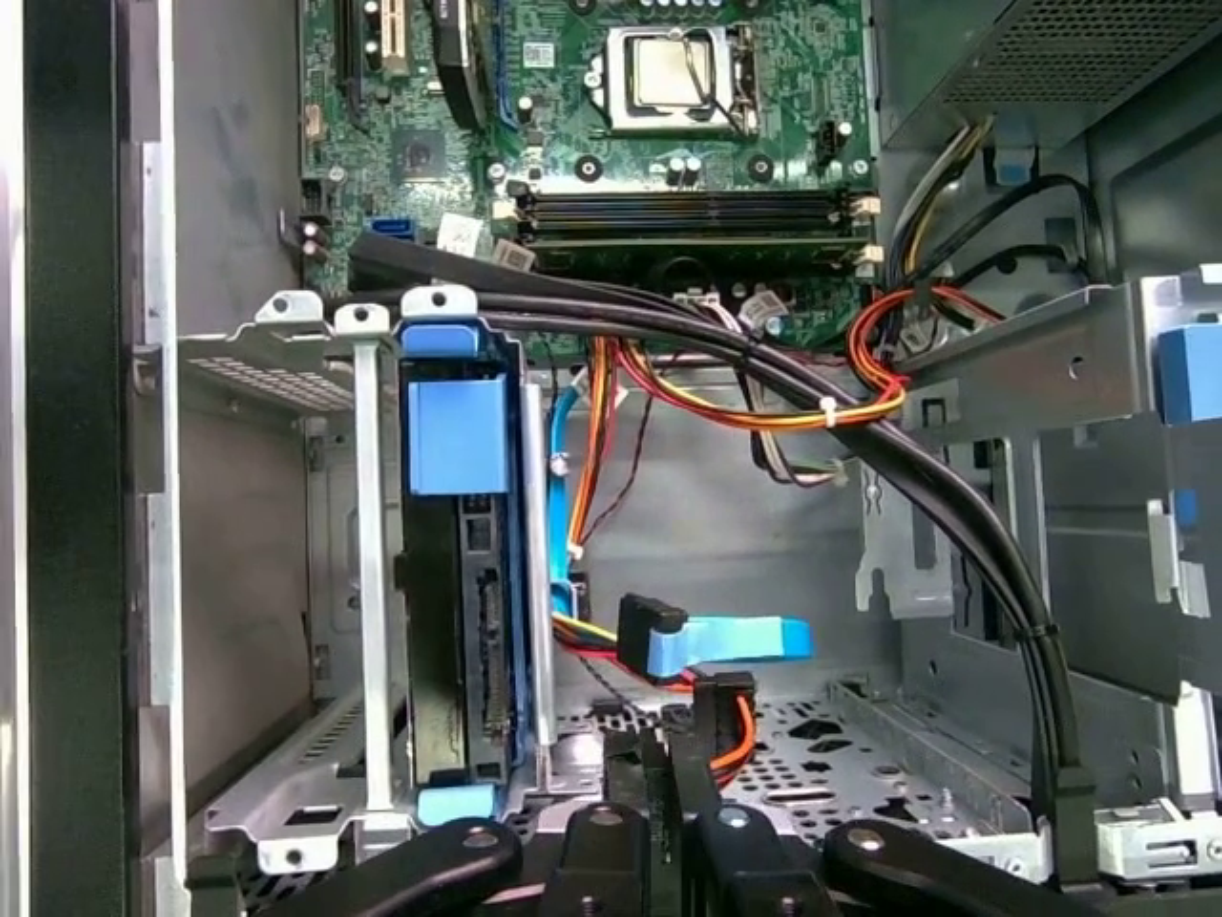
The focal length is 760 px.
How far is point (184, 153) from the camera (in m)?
0.224
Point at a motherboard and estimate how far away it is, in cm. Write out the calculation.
Pixel: (655, 144)
Endpoints: (304, 174), (873, 174)
Size in pixels = 873 - 304 = 569 px
Real size ≈ 24.4 cm
Distance from the camera = focal length · real size / size in pixels = 760 · 24.4 / 569 = 32.6 cm
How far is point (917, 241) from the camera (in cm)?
32.2
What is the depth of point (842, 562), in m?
0.338
